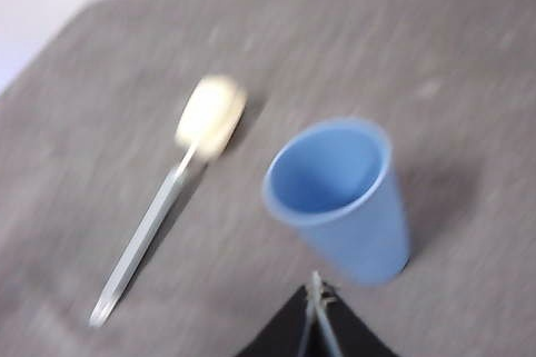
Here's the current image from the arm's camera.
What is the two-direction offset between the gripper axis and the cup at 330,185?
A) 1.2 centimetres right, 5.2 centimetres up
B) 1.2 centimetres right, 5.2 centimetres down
B)
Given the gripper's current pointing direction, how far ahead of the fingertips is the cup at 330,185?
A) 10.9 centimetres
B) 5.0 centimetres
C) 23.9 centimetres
C)
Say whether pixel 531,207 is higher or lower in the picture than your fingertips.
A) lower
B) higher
B)
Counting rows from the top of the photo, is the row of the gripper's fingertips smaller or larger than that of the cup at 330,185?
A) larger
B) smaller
A)
